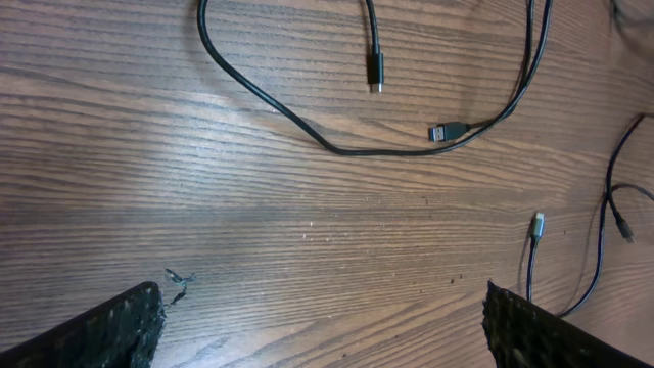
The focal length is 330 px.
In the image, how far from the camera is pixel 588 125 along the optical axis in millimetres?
429

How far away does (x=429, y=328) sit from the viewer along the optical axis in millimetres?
327

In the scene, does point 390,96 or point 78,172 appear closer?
point 78,172

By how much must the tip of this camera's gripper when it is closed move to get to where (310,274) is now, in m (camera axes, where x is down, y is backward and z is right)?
(0.036, -0.163, -0.013)

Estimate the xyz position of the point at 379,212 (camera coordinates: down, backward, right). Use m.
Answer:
(0.024, -0.284, 0.044)

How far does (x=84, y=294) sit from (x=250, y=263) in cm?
9.8

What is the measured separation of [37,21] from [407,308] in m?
0.331

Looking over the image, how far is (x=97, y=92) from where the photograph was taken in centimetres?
18.5

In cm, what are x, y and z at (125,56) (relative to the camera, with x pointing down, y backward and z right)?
(-7.4, -18.9, -11.7)

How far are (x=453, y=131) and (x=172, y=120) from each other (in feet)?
0.792

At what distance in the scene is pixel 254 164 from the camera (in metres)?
0.230

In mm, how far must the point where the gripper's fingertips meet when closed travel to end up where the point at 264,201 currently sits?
149

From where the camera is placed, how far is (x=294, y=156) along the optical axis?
24.4 centimetres

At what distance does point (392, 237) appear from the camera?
29.3 centimetres

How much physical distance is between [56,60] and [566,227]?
53.5 cm

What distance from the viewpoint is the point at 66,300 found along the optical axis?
187 millimetres

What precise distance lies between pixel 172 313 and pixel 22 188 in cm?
10.9

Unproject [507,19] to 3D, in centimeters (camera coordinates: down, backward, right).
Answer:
(-16.9, -33.8, 18.4)

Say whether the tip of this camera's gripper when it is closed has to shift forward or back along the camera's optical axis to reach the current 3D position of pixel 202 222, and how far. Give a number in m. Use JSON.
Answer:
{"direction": "forward", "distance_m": 0.123}

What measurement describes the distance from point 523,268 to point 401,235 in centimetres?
19.9

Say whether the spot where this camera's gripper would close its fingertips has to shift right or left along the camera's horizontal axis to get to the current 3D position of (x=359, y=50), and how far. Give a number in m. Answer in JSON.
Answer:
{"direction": "right", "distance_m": 0.025}

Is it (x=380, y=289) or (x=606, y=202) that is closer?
(x=380, y=289)

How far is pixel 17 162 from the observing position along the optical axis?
172mm

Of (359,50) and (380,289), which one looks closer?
(359,50)

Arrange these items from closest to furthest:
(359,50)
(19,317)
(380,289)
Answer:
(19,317) → (359,50) → (380,289)

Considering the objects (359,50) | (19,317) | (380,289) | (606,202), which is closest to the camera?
(19,317)

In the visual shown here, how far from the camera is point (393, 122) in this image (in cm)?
28.3
